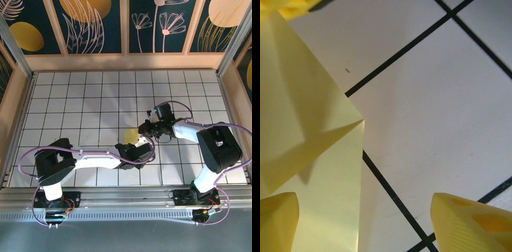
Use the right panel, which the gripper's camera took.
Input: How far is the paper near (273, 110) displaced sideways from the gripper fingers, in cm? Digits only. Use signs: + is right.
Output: -4.5
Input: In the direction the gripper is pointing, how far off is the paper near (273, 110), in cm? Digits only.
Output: 2.7
